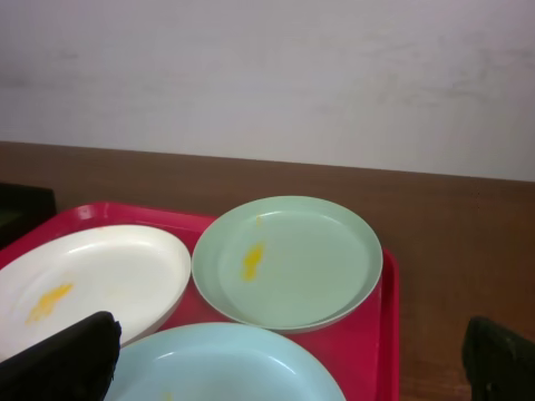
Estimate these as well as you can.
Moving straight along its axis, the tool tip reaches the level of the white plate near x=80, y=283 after 216 mm.
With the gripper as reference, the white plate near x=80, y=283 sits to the left.
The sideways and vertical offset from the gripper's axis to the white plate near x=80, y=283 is 208 mm to the left and 153 mm down.
